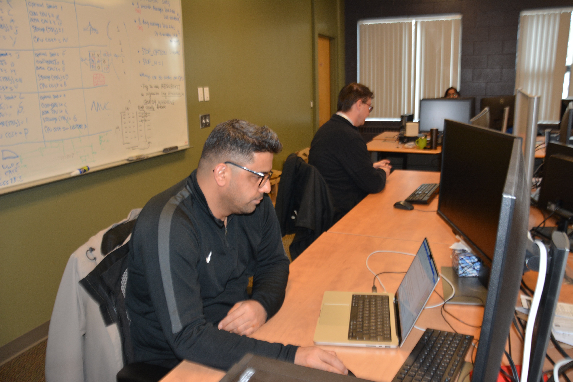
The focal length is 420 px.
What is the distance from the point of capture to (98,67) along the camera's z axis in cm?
249

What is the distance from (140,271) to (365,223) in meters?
1.20

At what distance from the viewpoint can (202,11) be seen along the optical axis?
11.4 feet

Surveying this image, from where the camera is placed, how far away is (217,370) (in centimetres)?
104

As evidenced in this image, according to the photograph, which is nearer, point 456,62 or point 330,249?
point 330,249

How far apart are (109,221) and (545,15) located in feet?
20.9

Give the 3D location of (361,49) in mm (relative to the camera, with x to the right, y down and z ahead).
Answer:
(1234, -2318, 6922)

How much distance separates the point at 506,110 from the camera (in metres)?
3.21

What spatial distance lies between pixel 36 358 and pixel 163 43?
6.96ft

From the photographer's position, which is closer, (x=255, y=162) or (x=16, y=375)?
(x=255, y=162)

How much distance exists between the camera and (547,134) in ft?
8.97

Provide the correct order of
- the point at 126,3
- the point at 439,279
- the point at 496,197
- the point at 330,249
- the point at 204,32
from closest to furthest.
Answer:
the point at 496,197 → the point at 439,279 → the point at 330,249 → the point at 126,3 → the point at 204,32

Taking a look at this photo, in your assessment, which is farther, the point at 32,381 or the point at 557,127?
the point at 557,127

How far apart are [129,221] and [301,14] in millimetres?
4808

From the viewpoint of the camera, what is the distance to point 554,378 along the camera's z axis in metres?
0.84

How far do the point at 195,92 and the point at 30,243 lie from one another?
5.67 ft

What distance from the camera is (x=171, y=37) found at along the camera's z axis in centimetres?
308

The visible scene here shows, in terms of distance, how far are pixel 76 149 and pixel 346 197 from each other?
65.5 inches

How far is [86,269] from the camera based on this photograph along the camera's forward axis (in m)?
1.18

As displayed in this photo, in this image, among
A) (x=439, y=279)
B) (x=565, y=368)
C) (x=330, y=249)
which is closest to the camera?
(x=565, y=368)

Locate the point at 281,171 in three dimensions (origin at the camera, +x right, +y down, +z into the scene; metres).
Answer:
(-0.06, -0.23, 4.96)

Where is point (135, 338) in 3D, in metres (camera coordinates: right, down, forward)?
(-0.46, 0.45, 1.29)

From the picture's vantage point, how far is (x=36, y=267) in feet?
7.56
